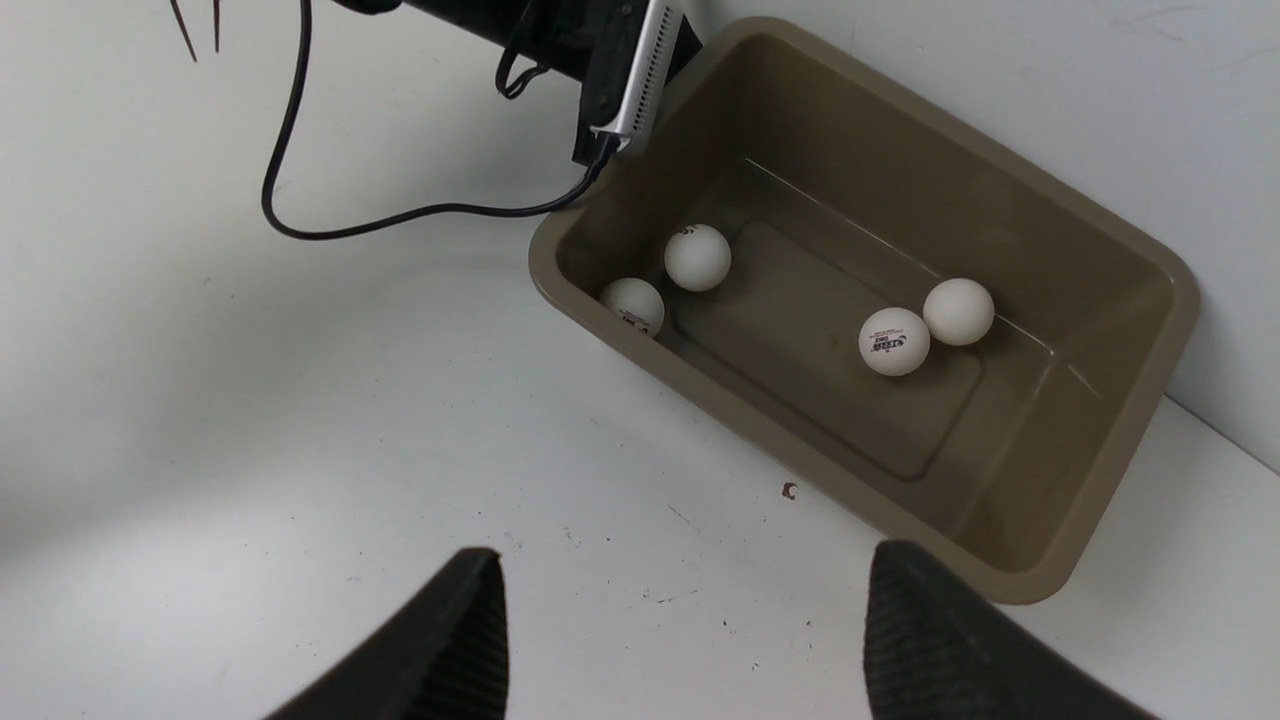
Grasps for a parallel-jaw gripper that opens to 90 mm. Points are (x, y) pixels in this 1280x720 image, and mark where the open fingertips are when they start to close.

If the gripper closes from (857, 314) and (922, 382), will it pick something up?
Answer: Yes

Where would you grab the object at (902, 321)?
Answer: [[845, 321], [929, 380]]

